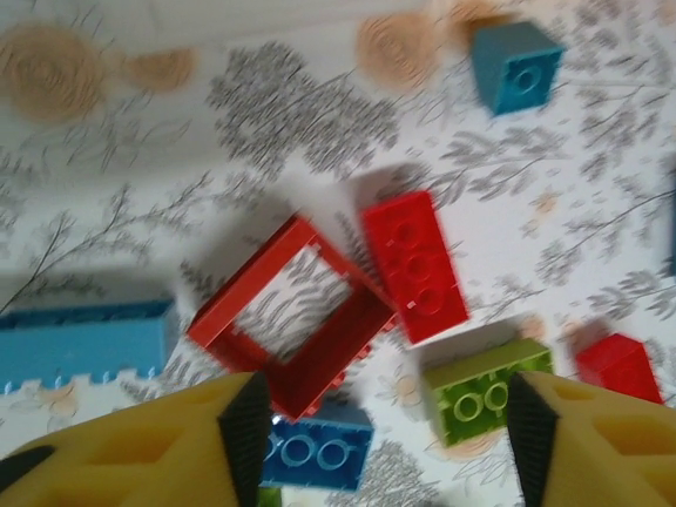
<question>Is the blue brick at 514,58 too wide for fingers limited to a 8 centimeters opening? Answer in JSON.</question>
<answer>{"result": false}</answer>
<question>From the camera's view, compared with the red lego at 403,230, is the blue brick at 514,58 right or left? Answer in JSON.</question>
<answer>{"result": "right"}</answer>
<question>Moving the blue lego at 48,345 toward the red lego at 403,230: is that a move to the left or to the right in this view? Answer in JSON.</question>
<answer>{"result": "right"}</answer>
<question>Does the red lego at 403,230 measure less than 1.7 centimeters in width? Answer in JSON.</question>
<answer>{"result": false}</answer>
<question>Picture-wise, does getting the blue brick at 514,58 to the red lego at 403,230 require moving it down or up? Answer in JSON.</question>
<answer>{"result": "down"}</answer>
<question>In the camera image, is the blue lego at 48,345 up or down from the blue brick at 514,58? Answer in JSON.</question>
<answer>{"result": "down"}</answer>
